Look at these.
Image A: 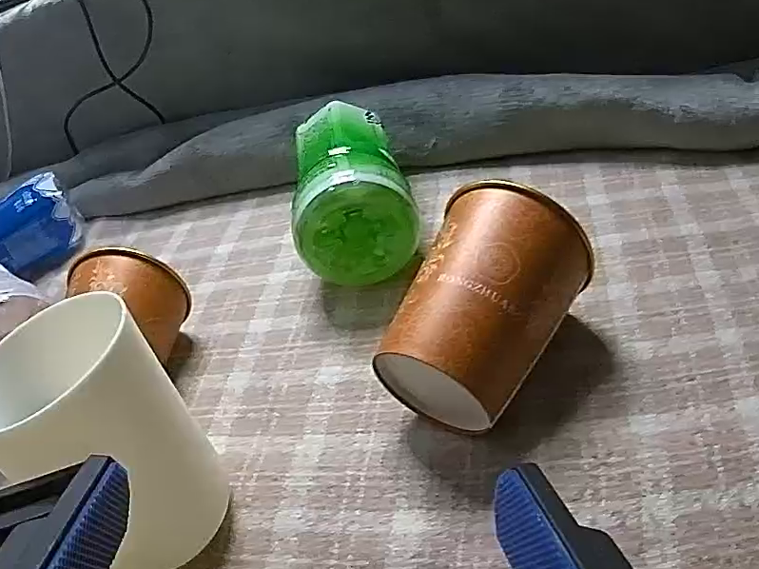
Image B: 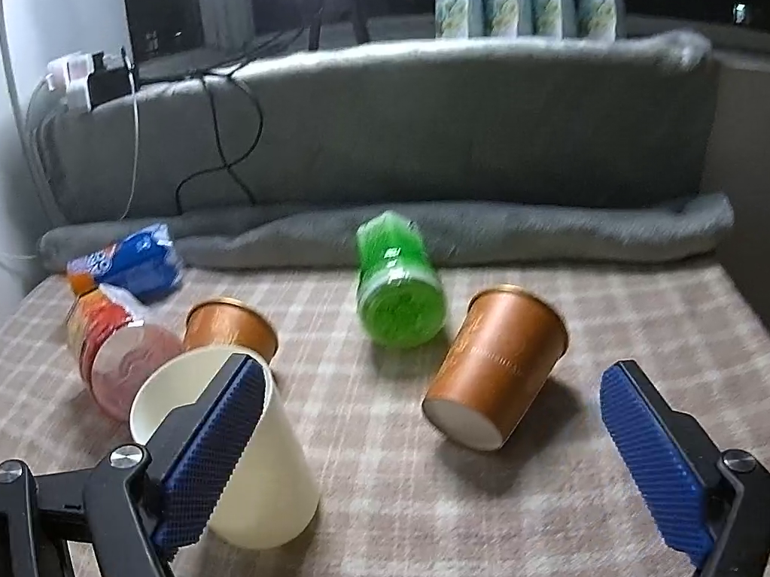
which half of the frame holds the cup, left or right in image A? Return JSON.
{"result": "right"}
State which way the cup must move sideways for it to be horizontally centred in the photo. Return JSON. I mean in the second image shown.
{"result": "left"}
